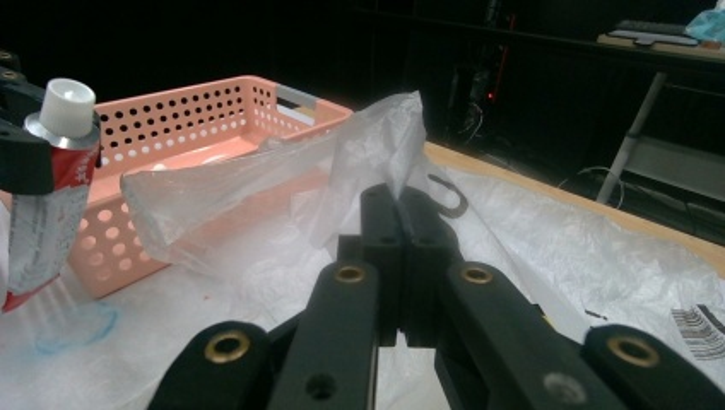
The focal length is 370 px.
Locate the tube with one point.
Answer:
(47,197)

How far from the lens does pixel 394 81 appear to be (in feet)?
4.617

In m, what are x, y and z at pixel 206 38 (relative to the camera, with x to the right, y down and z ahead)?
(-0.504, -0.547, 1.201)

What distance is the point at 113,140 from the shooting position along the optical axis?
0.420 meters

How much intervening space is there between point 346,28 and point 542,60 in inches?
36.60

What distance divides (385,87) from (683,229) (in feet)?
4.285

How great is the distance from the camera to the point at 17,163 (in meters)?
0.127

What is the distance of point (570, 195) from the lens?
1.459ft

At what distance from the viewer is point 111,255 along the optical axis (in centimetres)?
26.9

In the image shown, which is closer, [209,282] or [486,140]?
[209,282]

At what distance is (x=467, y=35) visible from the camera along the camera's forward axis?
1.055m

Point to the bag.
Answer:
(282,183)

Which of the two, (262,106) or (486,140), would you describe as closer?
(262,106)

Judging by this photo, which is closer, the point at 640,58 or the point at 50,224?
the point at 50,224

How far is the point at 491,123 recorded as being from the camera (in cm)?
192.3

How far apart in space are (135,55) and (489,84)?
1.560m

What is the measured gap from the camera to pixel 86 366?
0.236 m

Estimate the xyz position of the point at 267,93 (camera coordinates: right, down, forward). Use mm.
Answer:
(-124, -151, 493)

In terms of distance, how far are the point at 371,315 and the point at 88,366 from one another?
263 mm
